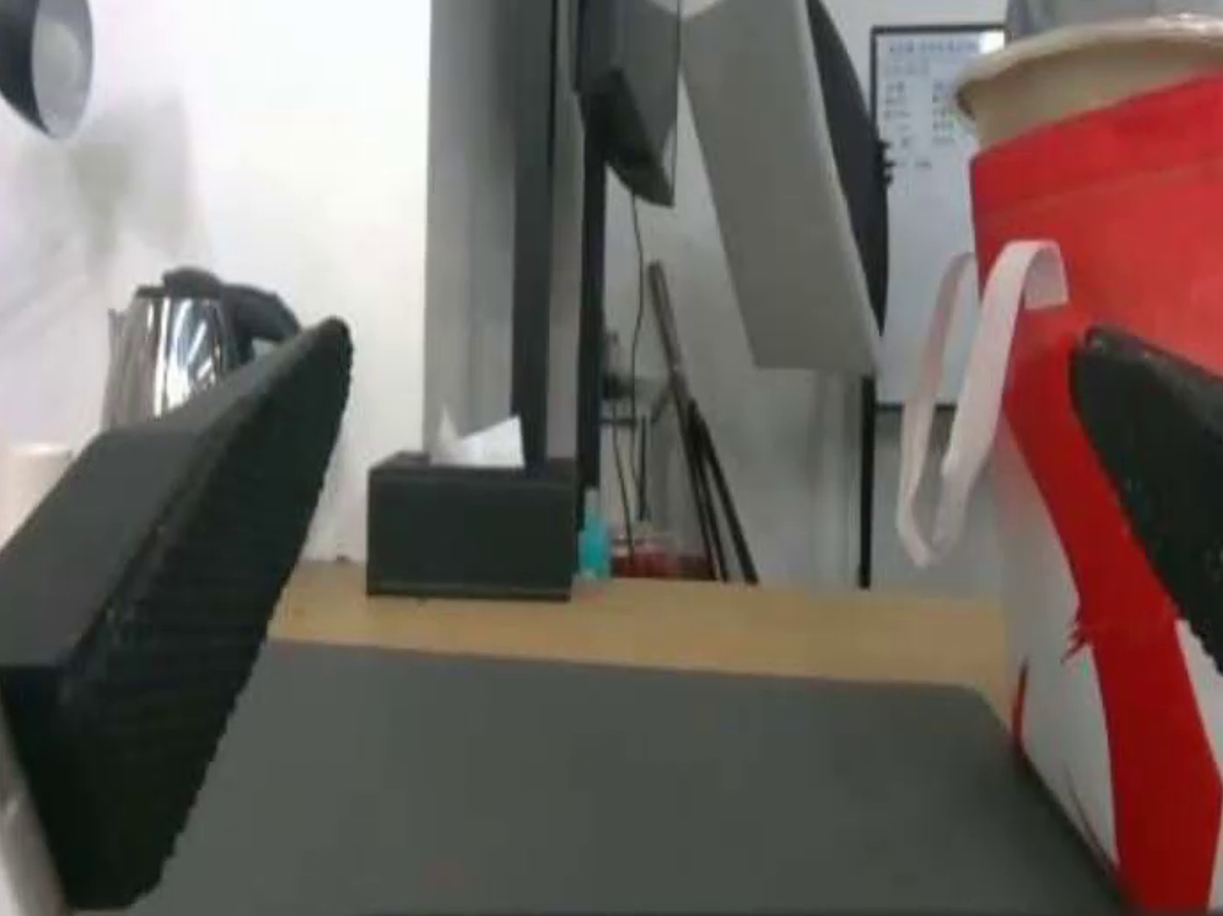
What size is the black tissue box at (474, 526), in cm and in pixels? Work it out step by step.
Physical span ≈ 20.2 cm
Edges: (370, 524), (577, 529)
Span in pixels = √((577 - 370)² + (529 - 524)²) = 207 px
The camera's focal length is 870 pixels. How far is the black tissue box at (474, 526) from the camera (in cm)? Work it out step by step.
Distance from the camera = focal length · physical span / span in pixels = 870 · 20.2 / 207 = 84.9 cm
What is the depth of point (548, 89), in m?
1.078
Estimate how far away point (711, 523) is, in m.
3.016
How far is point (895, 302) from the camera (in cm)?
281.2
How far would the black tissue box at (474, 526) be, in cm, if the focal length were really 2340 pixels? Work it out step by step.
Distance from the camera = focal length · physical span / span in pixels = 2340 · 20.2 / 207 = 228.3 cm
